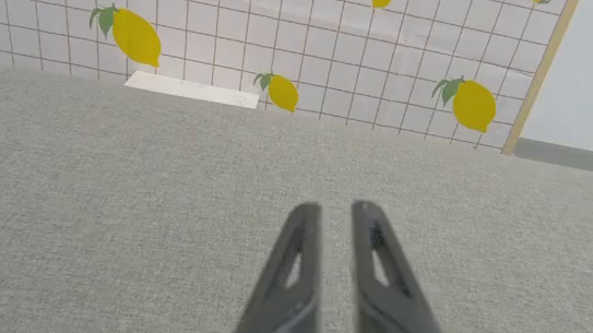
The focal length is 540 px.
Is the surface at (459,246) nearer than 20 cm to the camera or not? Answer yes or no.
No
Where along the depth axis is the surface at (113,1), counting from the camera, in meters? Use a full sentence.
Relative to the camera, the surface at (113,1) sits at a depth of 0.880 m.
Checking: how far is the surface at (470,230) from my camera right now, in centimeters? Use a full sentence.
The surface at (470,230) sits 31.9 cm from the camera.
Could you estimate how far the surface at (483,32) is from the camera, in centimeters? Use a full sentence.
Looking through the camera, the surface at (483,32) is about 86.3 cm away.
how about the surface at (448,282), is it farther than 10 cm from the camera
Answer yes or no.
Yes
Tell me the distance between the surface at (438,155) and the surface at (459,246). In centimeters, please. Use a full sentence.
The surface at (438,155) and the surface at (459,246) sit about 11.9 cm from each other.
